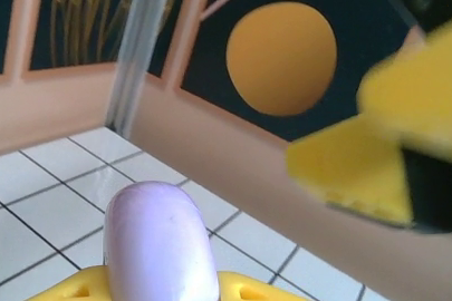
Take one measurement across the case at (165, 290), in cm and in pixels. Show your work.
Physical size ≈ 1.8 cm
Opposite edges: (112, 295), (218, 287)
Size in the image = √((218 − 112)² + (295 − 287)²) = 106 px
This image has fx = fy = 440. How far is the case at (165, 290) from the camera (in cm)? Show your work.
Distance = focal length × physical size / size in the image = 440 × 1.8 / 106 = 7.5 cm
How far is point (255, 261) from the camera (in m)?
0.59
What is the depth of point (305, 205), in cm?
71.2
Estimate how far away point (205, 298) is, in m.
0.07
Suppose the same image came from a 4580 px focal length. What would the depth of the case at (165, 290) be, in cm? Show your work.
Distance = focal length × physical size / size in the image = 4580 × 1.8 / 106 = 77.8 cm
